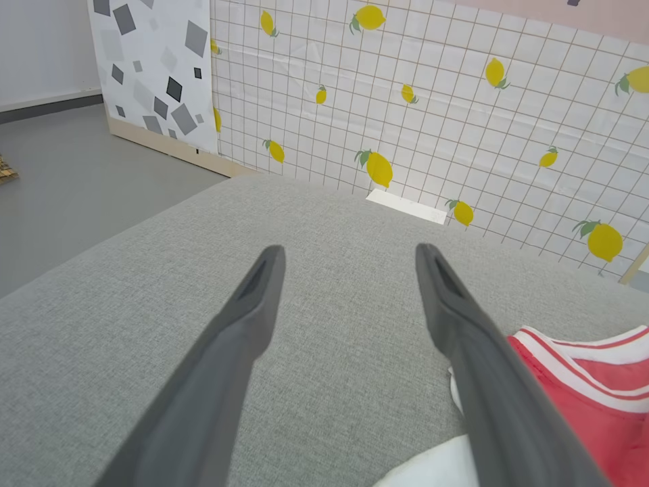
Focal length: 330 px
How far away from the viewer does the surface at (82, 393) sit? No need to be exact.

199 millimetres

How far is the surface at (371, 32) away from the surface at (188, 153)? No need to be exact.

782 millimetres

The surface at (177, 295) — depth? No need to be exact.

266 millimetres

